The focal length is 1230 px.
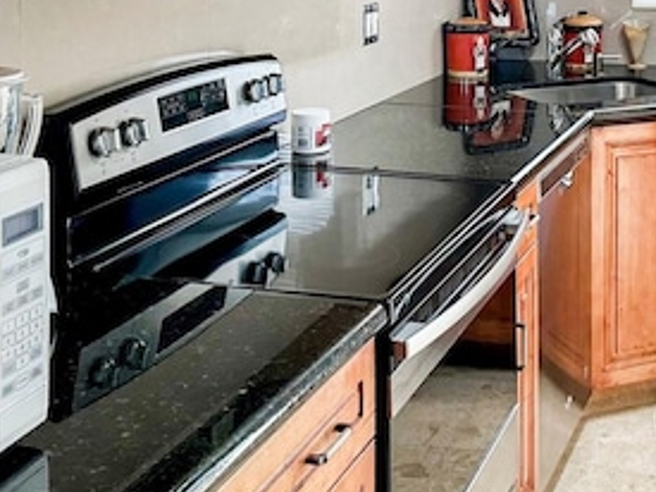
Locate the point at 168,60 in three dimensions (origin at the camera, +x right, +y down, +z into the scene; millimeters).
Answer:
(-318, -370, 2493)

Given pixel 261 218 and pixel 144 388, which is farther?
pixel 261 218

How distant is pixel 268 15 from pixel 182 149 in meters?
0.63

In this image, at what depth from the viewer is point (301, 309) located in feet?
5.83

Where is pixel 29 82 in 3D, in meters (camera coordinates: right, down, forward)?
(-0.49, -0.27, 2.09)

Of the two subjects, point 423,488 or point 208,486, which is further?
point 423,488

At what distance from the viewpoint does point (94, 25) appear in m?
2.25

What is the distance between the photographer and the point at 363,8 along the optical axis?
136 inches

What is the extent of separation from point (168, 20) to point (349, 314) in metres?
0.98

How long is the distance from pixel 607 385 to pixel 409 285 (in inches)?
75.6

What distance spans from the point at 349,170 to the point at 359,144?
33 cm

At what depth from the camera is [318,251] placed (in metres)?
2.08

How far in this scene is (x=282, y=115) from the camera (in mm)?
2806

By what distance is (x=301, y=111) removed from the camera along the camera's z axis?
9.55ft

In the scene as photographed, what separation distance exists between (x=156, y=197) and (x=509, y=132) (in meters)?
1.13

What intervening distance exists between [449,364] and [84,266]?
0.62 meters

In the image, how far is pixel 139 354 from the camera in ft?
5.33

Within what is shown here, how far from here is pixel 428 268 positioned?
77.0 inches

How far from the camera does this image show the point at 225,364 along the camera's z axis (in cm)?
157

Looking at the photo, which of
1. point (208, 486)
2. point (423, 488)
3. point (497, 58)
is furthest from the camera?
point (497, 58)

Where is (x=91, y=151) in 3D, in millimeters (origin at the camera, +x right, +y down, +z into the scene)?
(-391, -160, 2110)

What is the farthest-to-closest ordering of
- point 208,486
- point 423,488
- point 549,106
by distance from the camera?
point 549,106 > point 423,488 > point 208,486
